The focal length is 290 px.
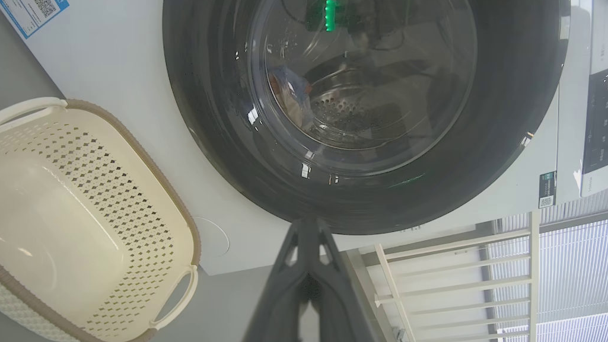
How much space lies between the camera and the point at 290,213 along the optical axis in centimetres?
47.6

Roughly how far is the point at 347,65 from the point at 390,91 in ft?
0.22

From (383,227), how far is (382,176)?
0.09 metres

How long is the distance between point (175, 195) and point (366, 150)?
31.6cm

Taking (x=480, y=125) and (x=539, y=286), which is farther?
(x=539, y=286)

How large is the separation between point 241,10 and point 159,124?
0.22 metres

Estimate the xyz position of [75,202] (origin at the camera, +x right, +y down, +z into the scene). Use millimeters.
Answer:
(-369, 51, 472)

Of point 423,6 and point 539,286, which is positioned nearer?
point 423,6

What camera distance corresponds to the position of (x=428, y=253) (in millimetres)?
1774

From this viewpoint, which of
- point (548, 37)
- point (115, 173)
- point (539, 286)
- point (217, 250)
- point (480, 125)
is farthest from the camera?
point (539, 286)

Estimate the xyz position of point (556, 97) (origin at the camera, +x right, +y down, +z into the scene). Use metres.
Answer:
(0.331, -0.098, 0.361)

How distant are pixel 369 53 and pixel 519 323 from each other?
2.45m

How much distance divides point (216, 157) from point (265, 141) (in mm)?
77

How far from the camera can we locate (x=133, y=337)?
347 mm

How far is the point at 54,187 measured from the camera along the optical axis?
451mm

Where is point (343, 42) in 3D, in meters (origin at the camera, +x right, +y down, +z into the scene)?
(0.053, -0.166, 0.387)

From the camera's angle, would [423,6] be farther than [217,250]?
No

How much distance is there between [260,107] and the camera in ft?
1.43

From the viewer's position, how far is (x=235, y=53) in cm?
39.4

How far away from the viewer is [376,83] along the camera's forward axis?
40.1cm

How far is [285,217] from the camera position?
484mm

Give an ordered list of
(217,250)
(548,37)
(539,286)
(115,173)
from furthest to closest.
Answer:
(539,286) > (217,250) > (115,173) > (548,37)

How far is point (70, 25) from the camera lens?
42.3 centimetres
